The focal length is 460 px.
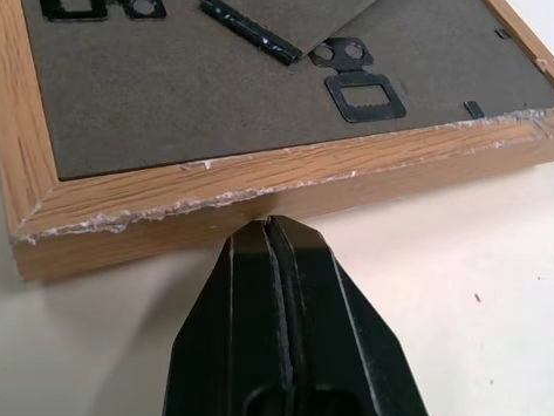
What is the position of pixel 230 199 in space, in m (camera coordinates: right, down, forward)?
(-0.009, -0.002, 0.089)

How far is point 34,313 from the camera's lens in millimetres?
91

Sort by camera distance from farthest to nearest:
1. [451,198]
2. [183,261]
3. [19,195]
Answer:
[451,198] > [183,261] > [19,195]

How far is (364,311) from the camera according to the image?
0.231ft

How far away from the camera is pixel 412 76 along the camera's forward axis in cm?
13.4

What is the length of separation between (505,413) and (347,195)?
0.063m

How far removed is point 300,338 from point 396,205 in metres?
0.089

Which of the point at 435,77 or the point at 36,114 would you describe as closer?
the point at 36,114

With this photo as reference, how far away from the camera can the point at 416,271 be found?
0.132m

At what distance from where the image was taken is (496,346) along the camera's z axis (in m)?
0.124

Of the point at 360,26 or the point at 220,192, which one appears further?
the point at 360,26

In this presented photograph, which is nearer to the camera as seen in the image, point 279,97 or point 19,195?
point 19,195

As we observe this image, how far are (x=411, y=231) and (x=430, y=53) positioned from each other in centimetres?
5.5

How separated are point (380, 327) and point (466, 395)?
0.196 feet

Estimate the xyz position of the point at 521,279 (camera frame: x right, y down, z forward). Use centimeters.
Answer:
(7.1, 2.1, 14.1)

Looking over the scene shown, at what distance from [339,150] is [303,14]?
4.6 centimetres

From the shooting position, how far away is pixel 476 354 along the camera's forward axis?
4.76 inches

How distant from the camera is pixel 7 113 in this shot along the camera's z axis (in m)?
0.080

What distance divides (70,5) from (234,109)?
4.5 cm

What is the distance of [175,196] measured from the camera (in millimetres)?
83

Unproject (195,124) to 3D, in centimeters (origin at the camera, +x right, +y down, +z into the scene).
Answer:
(-1.7, -1.7, 9.5)

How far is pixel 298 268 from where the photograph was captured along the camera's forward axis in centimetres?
7.3

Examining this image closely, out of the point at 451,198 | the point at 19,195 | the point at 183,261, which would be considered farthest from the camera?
the point at 451,198
